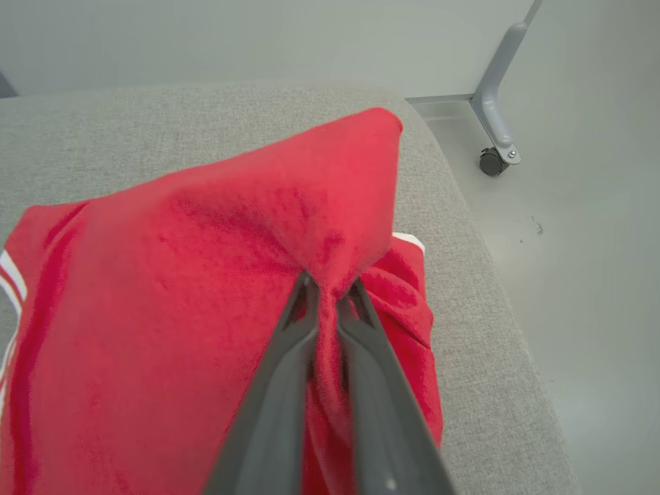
Relative to the camera, the pale floor @ column 640, row 314 sits at a depth of 58 cm.
Along the camera's viewing axis, the point at column 92, row 78 is 58 cm out.
Measured point to point, the pale floor @ column 640, row 314 and the point at column 261, row 46 are 80 cm apart.
In this photo, of the point at column 655, row 222 and the point at column 121, row 66, the more distant one is the point at column 655, row 222.
Out of the point at column 363, row 69 and the point at column 261, row 46, closest to the camera is the point at column 261, row 46.
Between the point at column 522, row 438 and the point at column 467, row 123, the more distant from the lens is the point at column 467, row 123.
